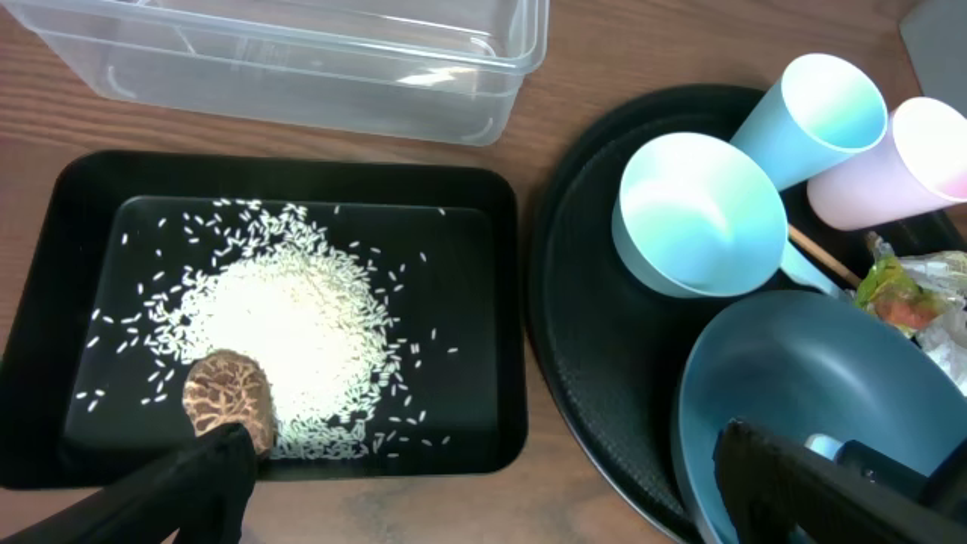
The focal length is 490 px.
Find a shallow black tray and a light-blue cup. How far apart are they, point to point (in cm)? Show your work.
Shallow black tray: pixel (612, 331), depth ≈ 33.7 cm
Light-blue cup: pixel (840, 115), depth ≈ 34.4 cm
Gap in the image plane ≈ 22.4 cm
Depth gap = 34.4 − 33.7 = 0.7 cm
Distance = √(gap in the image plane² + depth gap²) = √(22.4² + 0.7²) = 22.4 cm
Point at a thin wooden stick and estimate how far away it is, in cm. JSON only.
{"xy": [801, 239], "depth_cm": 37.6}
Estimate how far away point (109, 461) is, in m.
0.271
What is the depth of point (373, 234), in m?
0.337
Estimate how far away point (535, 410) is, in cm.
31.6
